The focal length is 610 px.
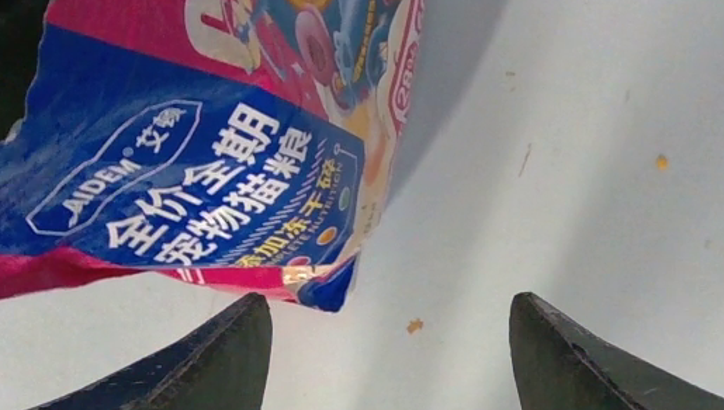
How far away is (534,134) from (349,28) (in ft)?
0.705

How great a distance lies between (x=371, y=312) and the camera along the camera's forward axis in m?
0.454

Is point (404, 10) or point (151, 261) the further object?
point (404, 10)

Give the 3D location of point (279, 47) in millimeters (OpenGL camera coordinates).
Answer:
(-29, 55, -215)

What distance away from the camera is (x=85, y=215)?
0.195m

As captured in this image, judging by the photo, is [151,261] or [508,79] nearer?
[151,261]

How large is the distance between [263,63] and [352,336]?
0.291 m

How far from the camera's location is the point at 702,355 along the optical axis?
1.360ft

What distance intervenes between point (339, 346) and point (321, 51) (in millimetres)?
271

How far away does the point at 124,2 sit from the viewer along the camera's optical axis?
0.158 m

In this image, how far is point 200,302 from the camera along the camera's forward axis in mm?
475

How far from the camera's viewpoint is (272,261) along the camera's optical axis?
270mm

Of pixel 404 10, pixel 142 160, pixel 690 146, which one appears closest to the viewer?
pixel 142 160

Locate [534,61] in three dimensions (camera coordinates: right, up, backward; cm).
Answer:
(12.5, 10.4, -43.7)

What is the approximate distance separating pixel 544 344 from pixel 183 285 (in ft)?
1.343

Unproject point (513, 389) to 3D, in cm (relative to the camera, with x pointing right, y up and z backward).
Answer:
(11.2, -13.6, -43.6)

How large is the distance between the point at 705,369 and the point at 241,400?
407 millimetres

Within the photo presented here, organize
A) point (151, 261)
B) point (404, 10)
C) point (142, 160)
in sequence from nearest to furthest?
point (142, 160), point (151, 261), point (404, 10)

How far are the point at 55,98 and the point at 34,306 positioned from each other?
0.406 metres

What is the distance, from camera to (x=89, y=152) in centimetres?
17.4

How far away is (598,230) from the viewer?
42.8 cm

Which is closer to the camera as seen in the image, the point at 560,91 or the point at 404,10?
the point at 404,10

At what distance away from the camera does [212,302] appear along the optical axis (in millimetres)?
473
